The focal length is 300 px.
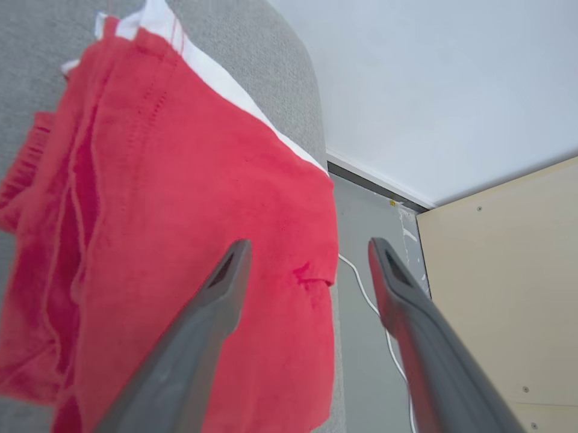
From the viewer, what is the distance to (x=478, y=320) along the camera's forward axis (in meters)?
0.685

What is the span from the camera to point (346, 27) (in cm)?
44.3

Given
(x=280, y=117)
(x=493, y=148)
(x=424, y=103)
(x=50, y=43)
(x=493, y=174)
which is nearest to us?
(x=50, y=43)

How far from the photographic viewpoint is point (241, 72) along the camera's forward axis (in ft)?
0.768

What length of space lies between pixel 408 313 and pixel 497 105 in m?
0.621

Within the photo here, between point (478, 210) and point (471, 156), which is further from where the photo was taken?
point (478, 210)

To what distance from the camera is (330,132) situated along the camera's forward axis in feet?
2.107

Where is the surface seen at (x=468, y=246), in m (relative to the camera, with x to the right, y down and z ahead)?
(0.497, 0.082, 0.763)

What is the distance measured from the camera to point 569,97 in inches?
18.84

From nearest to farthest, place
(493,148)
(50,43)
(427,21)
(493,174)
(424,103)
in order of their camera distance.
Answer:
(50,43) → (427,21) → (424,103) → (493,148) → (493,174)

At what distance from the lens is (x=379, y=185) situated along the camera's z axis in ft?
2.587

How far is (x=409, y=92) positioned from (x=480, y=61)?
0.391 feet

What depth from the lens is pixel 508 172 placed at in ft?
2.203

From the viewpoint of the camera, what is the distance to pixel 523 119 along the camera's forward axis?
1.760ft

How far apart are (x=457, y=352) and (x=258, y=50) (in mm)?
273

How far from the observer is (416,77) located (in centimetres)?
50.6

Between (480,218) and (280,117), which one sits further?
(480,218)

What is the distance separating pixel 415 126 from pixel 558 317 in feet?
1.679

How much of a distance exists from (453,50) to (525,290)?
54.8cm

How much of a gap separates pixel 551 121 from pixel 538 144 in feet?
0.214

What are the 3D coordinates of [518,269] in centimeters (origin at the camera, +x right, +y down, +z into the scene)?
(54.9, 12.5, 63.8)

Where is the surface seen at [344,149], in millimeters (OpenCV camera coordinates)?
(129, -156, 687)

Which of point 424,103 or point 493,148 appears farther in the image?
point 493,148
